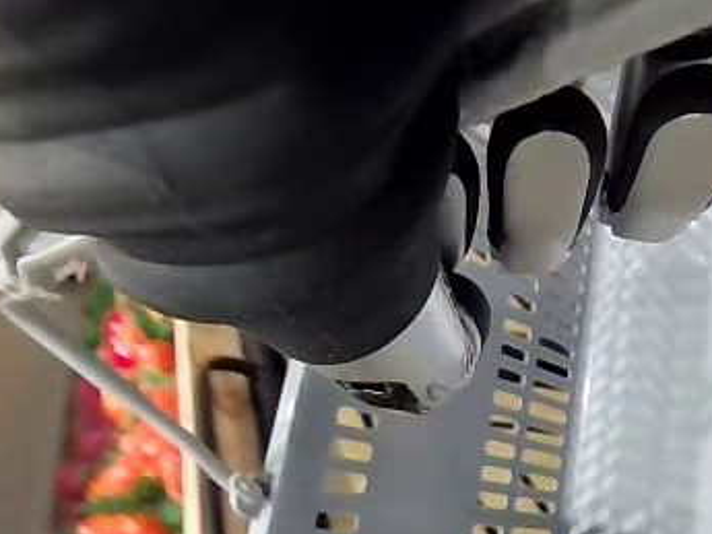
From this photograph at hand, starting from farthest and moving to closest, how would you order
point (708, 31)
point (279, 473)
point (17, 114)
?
1. point (279, 473)
2. point (708, 31)
3. point (17, 114)

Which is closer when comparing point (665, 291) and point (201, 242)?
point (201, 242)

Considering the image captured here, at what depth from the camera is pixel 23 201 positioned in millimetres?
65

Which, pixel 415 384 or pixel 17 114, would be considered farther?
pixel 415 384

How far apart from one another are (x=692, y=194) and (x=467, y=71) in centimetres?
5.3

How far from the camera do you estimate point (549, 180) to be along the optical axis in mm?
98

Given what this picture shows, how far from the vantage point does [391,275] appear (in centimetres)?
7.4

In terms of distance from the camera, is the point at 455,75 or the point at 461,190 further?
the point at 461,190

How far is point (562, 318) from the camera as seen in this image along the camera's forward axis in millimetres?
328

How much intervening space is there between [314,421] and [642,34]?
0.191 meters

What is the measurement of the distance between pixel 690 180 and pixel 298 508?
17.9 cm

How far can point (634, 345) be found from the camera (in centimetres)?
31.6

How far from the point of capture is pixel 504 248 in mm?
110

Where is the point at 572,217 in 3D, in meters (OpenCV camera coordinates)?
(0.036, -0.008, 0.102)

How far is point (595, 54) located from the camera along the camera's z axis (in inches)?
2.65

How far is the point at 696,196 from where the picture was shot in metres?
0.101

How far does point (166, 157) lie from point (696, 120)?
0.249 feet

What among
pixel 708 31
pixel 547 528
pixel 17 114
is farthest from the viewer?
pixel 547 528

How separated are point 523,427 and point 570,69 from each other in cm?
26.7

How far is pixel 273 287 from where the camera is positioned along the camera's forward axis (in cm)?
7.1

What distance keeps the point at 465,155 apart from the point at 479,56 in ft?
0.089

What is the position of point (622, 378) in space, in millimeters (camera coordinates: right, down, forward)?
(143, 59, 317)

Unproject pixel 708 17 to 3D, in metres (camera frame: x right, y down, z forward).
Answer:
(0.035, -0.025, 0.061)
